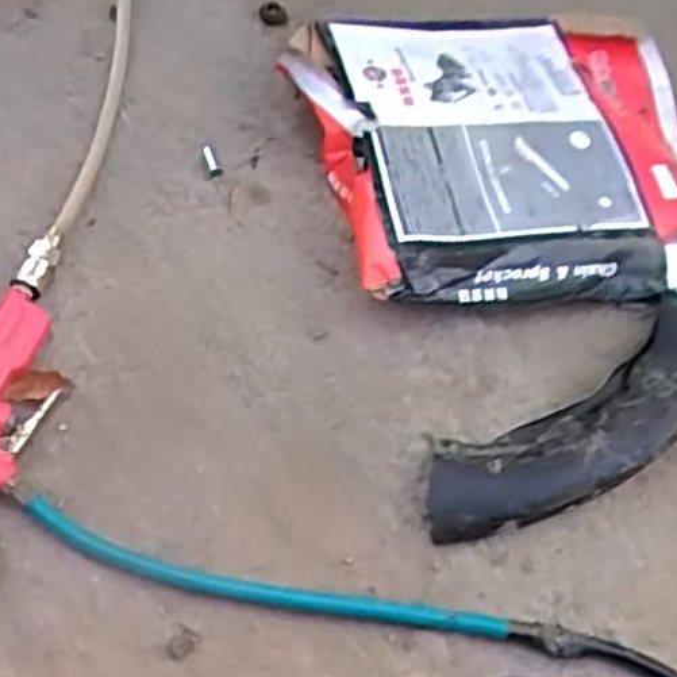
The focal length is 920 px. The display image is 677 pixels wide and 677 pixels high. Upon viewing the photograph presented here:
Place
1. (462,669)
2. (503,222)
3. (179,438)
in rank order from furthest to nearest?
(503,222)
(179,438)
(462,669)

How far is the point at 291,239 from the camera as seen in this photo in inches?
25.76

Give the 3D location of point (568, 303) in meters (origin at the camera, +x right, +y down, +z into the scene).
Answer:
(0.159, -0.024, 0.635)

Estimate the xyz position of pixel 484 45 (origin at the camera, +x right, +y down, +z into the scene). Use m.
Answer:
(0.116, -0.232, 0.726)

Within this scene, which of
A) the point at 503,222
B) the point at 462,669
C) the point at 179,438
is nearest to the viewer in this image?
the point at 462,669

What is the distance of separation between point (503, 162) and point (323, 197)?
13.2cm

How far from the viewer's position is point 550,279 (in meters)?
0.628

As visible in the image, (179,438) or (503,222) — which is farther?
(503,222)

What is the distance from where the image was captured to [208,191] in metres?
0.668

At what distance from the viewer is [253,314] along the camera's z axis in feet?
2.040

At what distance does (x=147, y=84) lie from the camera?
2.335 feet

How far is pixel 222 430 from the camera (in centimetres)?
57.9

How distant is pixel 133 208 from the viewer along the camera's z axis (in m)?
0.655

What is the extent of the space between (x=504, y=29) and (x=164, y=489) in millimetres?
462

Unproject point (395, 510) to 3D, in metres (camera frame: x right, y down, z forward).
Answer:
(0.035, 0.105, 0.563)

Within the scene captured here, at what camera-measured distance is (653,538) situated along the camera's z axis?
0.561m

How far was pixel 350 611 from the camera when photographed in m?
0.526

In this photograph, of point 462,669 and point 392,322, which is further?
point 392,322

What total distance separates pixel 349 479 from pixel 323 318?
0.373 ft

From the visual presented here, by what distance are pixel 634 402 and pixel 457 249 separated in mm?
150

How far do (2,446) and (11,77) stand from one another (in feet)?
1.019

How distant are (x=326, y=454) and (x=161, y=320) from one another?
0.472 ft
